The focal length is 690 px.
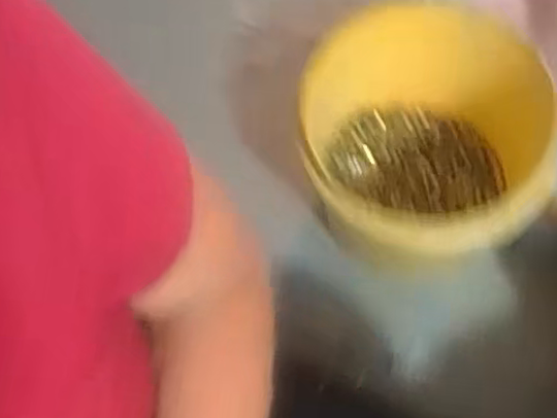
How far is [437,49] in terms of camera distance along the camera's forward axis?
790 mm

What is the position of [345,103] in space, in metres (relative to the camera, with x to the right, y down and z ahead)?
(0.086, -0.136, 0.882)

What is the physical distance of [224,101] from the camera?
110.1cm

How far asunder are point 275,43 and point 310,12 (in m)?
0.075

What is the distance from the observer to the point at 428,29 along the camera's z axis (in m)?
0.773

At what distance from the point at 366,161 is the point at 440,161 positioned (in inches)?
3.99

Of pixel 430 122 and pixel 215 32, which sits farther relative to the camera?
pixel 215 32

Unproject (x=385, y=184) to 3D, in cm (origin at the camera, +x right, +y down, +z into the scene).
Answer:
(14.5, -3.3, 92.3)

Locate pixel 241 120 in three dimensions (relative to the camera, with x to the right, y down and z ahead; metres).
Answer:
(-0.057, -0.139, 1.092)

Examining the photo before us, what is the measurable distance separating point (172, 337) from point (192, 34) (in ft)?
2.769

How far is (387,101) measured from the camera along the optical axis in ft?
2.919

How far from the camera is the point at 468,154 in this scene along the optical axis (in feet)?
3.010

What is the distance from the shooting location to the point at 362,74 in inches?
33.19

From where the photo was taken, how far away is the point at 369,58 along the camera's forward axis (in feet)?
2.710

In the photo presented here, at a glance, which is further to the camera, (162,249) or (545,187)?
(545,187)

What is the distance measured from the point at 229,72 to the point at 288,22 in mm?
122

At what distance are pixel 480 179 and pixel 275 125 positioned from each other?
1.092 feet

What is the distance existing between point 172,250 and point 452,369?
0.595 meters

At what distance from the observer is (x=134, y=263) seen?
29.8 cm

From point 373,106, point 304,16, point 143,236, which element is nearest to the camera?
point 143,236

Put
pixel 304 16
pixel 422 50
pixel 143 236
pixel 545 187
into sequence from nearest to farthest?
pixel 143 236 → pixel 545 187 → pixel 422 50 → pixel 304 16

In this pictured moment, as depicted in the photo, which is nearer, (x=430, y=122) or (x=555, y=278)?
(x=555, y=278)

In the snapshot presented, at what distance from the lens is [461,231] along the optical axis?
26.19 inches
